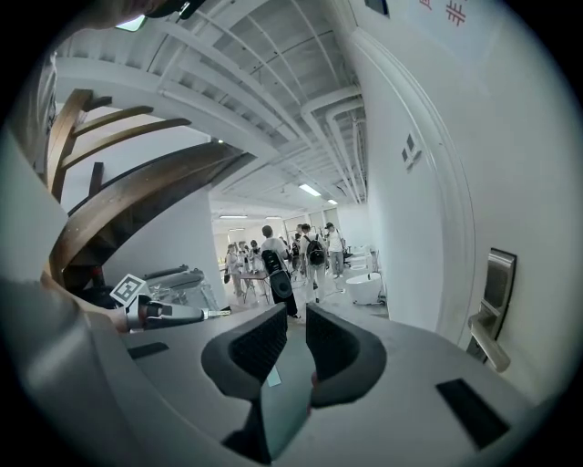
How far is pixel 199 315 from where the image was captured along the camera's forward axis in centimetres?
22.3

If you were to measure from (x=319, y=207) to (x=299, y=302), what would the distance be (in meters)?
2.890

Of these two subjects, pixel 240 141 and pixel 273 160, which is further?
pixel 273 160

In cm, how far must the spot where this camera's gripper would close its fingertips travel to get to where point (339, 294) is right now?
345.1

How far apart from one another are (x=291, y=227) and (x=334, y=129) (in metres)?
3.480

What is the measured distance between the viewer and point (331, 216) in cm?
448.3

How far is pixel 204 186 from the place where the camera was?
7.682 feet

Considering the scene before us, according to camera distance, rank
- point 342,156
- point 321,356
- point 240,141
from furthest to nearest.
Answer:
point 342,156
point 240,141
point 321,356

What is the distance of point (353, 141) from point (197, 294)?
84.85 inches

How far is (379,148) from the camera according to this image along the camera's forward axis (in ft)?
3.041

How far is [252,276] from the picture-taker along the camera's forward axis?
329.6 cm

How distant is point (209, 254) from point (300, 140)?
2.380 metres

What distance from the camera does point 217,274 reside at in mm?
2361

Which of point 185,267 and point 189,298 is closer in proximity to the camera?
point 189,298

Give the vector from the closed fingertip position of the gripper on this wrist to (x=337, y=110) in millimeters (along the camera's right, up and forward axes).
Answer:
(389, 1153, 819)

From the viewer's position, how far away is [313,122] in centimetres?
107.1

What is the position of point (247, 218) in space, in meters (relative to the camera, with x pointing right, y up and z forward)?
(-1.413, 0.550, 4.035)

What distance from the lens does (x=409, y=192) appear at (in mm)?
565

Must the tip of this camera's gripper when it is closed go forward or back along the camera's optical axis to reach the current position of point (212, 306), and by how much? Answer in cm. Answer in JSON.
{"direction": "forward", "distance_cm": 81.8}

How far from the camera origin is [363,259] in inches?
139.33

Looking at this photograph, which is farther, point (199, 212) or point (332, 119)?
point (199, 212)

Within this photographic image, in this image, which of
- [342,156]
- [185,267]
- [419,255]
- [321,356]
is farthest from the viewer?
[342,156]

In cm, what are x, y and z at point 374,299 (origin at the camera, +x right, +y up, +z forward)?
(154.8, -120.5, 227.7)

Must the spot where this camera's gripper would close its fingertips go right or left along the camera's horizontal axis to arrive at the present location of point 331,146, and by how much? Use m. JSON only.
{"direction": "right", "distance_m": 0.476}

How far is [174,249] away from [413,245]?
2.775m

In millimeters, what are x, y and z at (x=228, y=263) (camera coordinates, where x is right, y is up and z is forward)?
(-1917, -776, 3760)

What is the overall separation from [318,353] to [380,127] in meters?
1.148
